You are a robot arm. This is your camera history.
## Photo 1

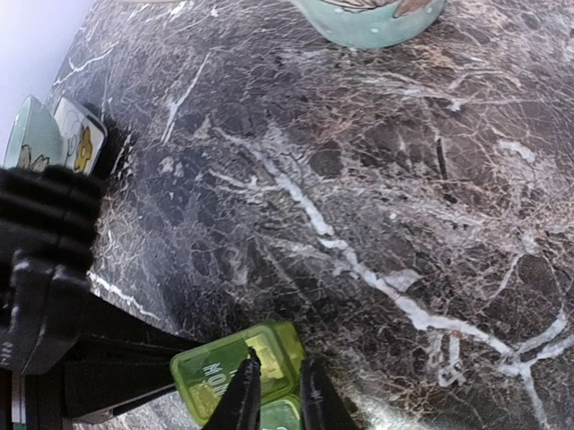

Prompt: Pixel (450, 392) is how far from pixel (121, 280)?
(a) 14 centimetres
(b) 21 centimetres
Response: b

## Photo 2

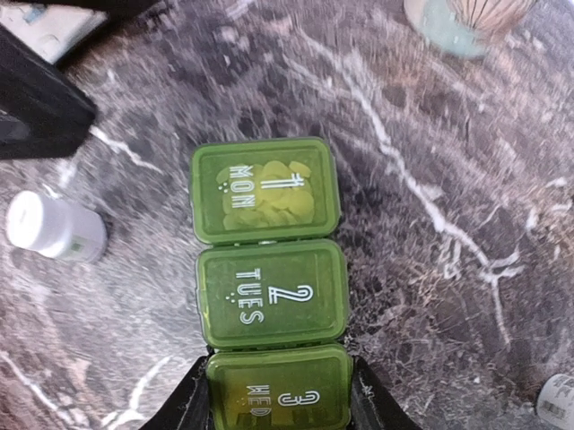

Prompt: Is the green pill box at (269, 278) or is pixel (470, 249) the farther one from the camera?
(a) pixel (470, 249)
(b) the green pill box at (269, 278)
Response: a

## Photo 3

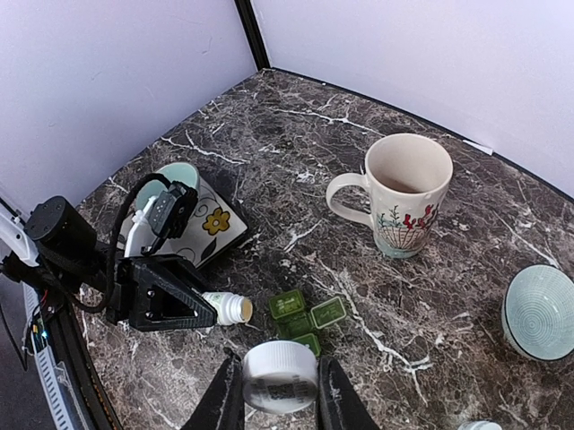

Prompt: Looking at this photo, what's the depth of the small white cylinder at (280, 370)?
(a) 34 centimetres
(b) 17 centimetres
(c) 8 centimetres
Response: c

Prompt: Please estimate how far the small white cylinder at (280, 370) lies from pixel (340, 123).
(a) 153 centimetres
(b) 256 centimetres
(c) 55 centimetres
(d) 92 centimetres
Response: c

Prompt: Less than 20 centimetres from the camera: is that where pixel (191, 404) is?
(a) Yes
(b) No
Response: b

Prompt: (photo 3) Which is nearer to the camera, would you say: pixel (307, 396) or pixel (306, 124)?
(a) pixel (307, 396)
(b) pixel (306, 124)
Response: a

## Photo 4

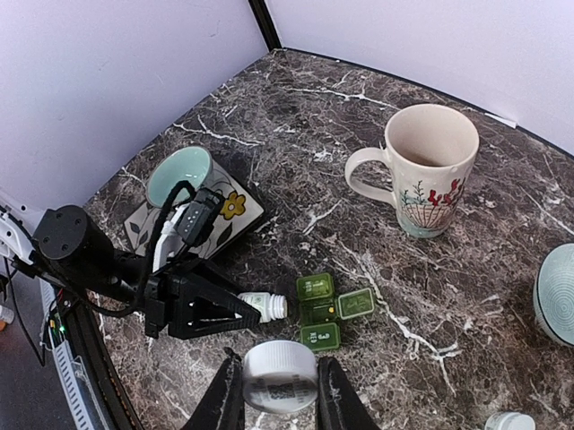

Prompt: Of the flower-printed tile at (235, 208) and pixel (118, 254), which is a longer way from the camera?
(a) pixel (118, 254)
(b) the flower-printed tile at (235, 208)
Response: b

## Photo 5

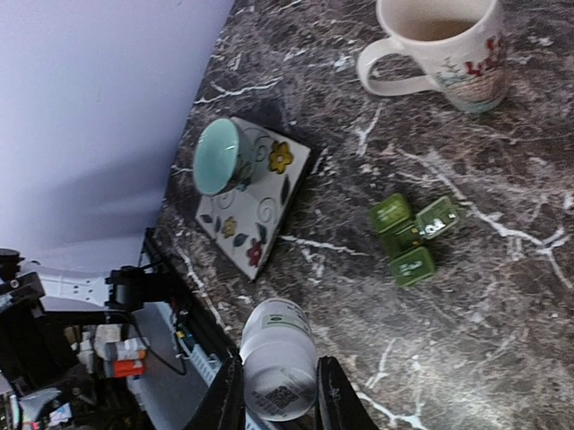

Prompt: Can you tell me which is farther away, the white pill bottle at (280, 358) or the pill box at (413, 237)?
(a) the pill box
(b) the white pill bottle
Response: a

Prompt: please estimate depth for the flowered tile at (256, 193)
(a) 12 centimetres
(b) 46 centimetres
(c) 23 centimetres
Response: b

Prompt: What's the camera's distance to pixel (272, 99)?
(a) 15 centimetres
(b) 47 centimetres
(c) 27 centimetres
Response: b

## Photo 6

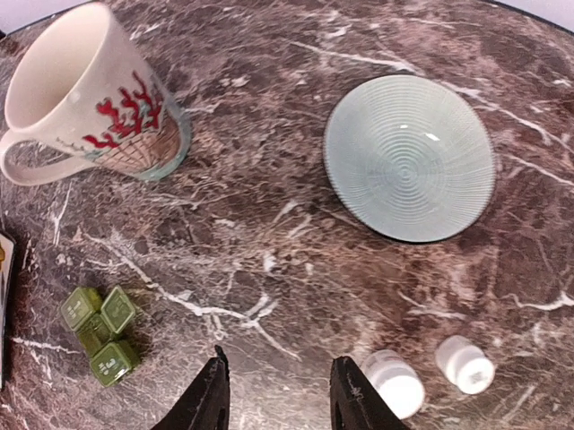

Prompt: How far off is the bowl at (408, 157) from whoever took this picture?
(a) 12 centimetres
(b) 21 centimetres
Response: b

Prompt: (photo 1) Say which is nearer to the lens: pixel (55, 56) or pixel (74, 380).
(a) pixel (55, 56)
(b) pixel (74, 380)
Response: b

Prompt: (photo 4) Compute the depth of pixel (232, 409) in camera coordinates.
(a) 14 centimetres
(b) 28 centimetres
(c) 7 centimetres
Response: c

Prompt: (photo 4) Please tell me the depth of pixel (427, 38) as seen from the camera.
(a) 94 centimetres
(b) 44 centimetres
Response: b

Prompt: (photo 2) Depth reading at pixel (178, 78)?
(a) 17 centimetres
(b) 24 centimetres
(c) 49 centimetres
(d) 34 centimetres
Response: a

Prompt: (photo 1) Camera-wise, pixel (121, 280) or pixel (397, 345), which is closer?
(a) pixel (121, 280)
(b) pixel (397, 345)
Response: b

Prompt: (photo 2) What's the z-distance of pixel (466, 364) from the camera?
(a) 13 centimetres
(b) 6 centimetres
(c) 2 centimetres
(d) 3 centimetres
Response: a

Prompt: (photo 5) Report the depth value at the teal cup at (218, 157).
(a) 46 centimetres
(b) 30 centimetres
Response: a

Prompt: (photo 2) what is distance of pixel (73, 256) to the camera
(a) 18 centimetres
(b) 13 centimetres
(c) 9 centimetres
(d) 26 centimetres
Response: b

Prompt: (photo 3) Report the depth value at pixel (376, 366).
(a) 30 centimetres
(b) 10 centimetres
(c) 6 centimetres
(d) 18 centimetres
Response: a

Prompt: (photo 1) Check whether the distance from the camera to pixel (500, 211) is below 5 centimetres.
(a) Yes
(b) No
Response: b

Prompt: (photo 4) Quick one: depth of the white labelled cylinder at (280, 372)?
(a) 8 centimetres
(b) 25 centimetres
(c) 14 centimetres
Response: a

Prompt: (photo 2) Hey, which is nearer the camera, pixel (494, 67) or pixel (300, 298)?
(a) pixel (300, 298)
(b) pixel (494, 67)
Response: a

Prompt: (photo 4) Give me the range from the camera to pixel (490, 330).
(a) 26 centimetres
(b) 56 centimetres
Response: a

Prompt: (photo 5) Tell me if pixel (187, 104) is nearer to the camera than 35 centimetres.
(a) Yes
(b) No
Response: b

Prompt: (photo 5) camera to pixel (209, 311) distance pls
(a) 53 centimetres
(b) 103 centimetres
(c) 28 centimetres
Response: a

